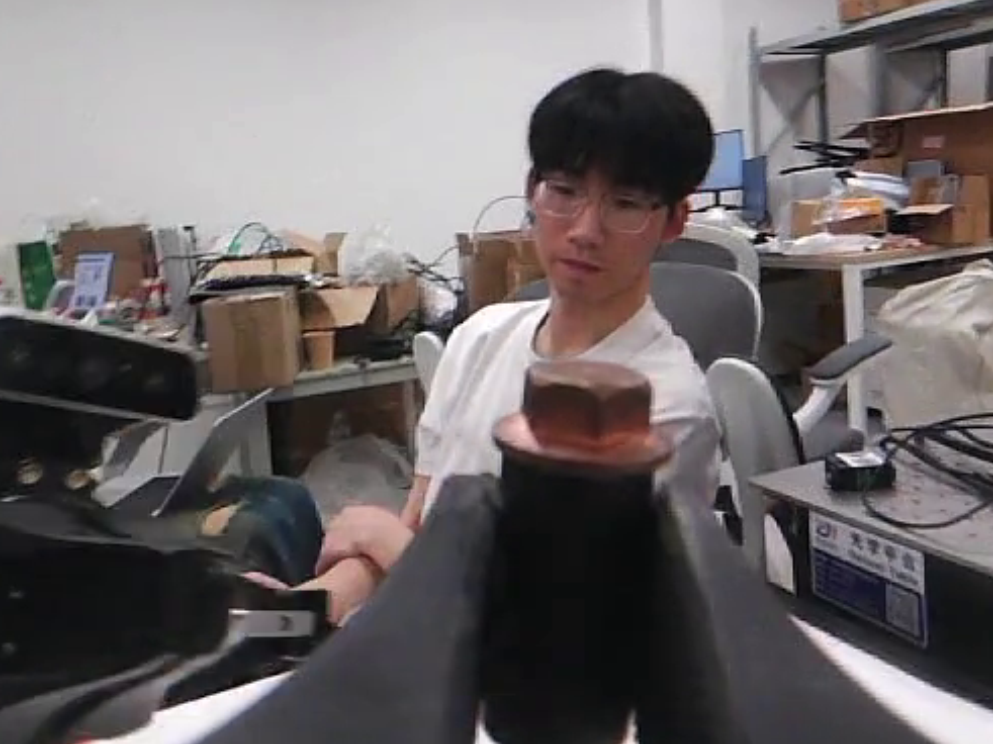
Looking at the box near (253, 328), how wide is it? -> 0.20m.
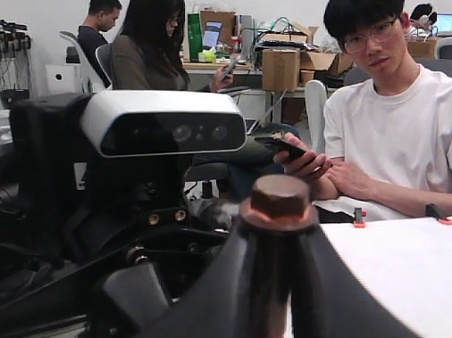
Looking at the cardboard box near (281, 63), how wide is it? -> 0.18m.
